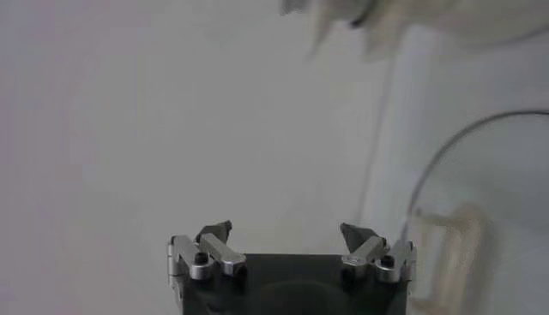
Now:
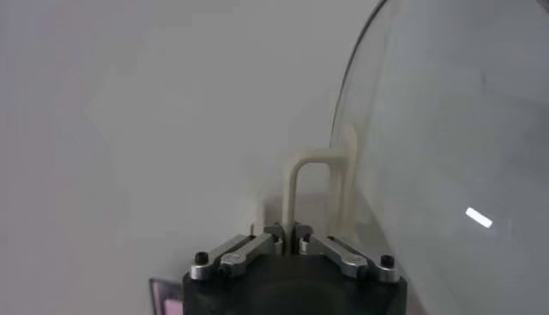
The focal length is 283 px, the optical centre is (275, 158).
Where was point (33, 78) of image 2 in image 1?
[56, 160]
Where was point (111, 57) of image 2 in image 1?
[128, 149]
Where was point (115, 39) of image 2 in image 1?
[136, 135]
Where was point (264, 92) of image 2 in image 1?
[259, 191]
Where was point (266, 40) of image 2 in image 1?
[264, 148]
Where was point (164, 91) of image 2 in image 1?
[168, 182]
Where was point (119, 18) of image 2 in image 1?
[144, 120]
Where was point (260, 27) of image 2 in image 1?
[260, 137]
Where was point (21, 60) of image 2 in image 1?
[53, 145]
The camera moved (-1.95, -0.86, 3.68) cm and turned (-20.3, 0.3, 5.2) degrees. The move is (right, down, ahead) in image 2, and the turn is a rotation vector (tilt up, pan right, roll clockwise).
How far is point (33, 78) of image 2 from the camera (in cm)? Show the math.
Same point in image 1: (56, 160)
Lens distortion: small
With the camera's turn undone = (56, 160) rotated by (20.3, -0.3, -5.2) degrees = (39, 77)
Shift in x = 39 - 33 = 6 px, too small to triangulate
Depth by eye ≈ 49.4 cm
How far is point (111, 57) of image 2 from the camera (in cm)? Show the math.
Same point in image 1: (128, 149)
Lens distortion: small
With the camera's turn undone = (128, 149) rotated by (20.3, -0.3, -5.2) degrees = (111, 58)
Shift in y = 58 - 57 = 1 px, too small to triangulate
Depth by eye ≈ 49.4 cm
